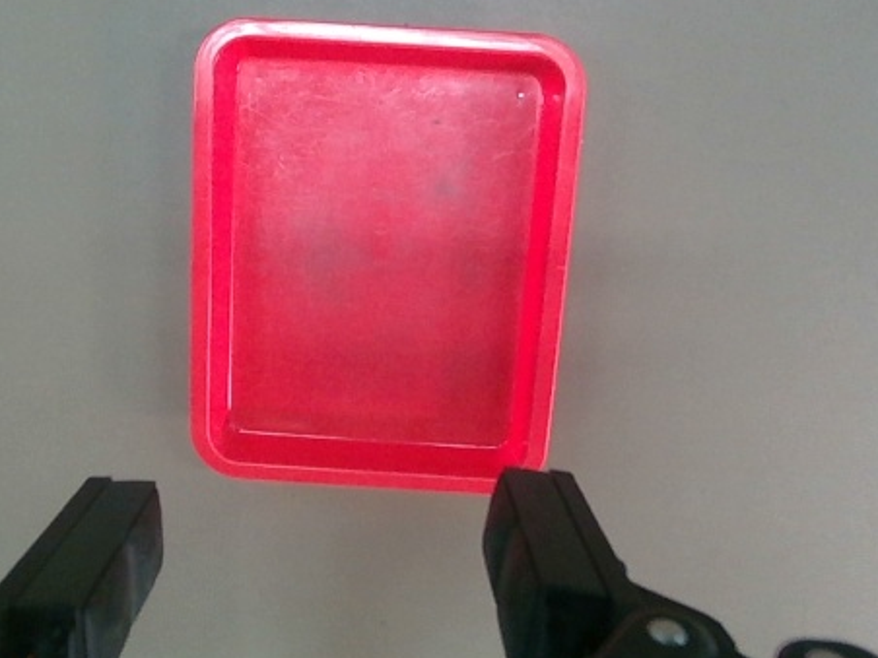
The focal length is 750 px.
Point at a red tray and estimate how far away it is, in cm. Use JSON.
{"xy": [387, 169], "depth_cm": 54.5}
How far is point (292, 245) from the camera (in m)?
0.557
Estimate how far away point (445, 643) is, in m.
0.615
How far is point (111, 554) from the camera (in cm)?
13.7
